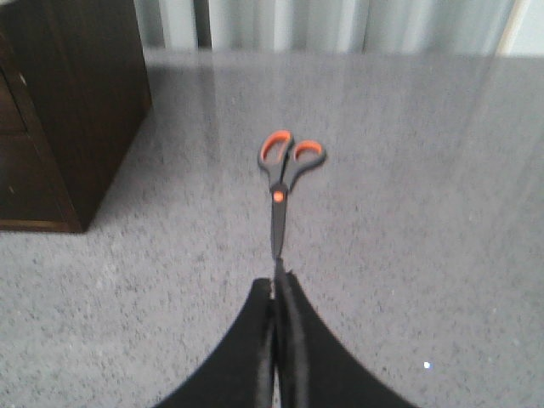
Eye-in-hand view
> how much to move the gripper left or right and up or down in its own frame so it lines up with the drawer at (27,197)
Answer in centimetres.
Left: 21.2 centimetres, then down: 5.9 centimetres.
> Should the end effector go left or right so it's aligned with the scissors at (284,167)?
Right.
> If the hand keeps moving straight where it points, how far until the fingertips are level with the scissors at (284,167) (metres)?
0.356 metres.
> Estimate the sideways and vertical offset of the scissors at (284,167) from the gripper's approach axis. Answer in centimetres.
Right: 1.1 centimetres, then down: 6.7 centimetres.
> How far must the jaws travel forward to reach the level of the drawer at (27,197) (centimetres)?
23.8 centimetres.
